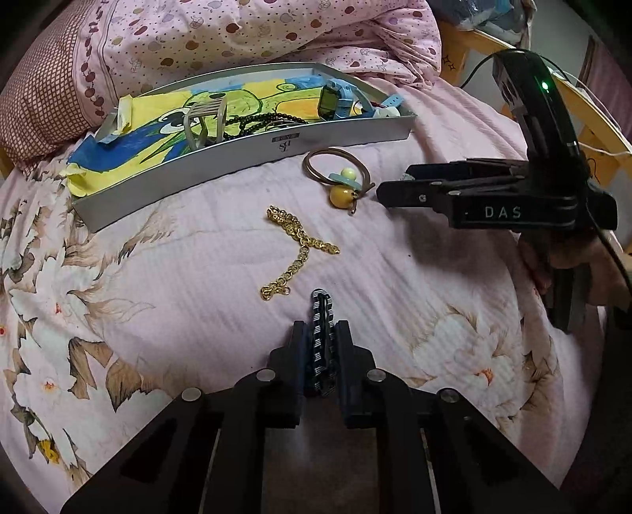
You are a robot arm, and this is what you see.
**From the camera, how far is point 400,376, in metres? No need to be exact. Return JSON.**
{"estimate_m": 0.11}

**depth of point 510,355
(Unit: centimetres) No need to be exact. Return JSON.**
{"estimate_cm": 11}

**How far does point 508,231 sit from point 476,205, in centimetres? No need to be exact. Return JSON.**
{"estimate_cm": 12}

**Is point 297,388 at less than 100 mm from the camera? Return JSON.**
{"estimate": true}

